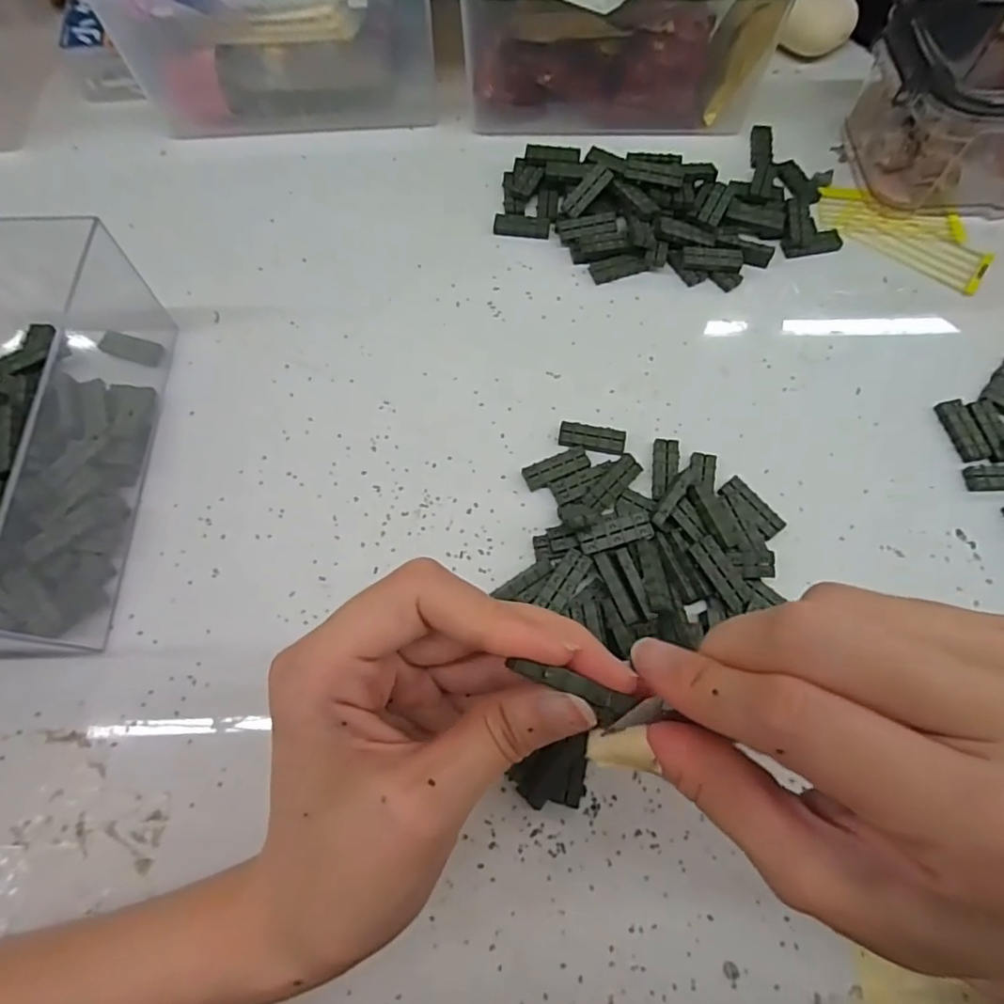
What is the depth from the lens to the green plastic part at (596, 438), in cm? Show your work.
Edge pixels: (559, 432), (625, 444)
Actual size parallel to the image plane ≈ 3.3 cm
Size in the image = √((625 − 559)² + (444 − 432)²) = 67 px
Focal length ≈ 580 px
Distance = focal length × actual size ÷ size in the image = 580 × 3.3 ÷ 67 = 28.6 cm
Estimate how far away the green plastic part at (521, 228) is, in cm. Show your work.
Edge pixels: (493, 223), (550, 229)
Actual size parallel to the image plane ≈ 3.3 cm
Size in the image = √((550 − 493)² + (229 − 223)²) = 57 px
Distance = focal length × actual size ÷ size in the image = 580 × 3.3 ÷ 57 = 33.6 cm
